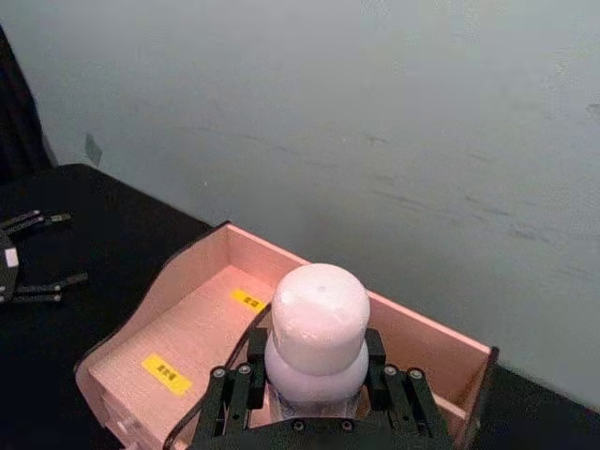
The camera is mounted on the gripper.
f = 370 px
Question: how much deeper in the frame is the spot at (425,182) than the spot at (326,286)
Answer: 24.4 centimetres more distance.

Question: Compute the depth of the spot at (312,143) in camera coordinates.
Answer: Maybe 43.1 centimetres.

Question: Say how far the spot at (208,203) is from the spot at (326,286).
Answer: That's roughly 51.3 centimetres.

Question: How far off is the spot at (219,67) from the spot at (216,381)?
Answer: The distance is about 41.6 centimetres.

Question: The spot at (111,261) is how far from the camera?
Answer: Close to 54.8 centimetres.

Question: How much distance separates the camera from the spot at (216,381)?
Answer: 13.3 centimetres or so.

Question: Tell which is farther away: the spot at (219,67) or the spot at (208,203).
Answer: That would be the spot at (208,203).

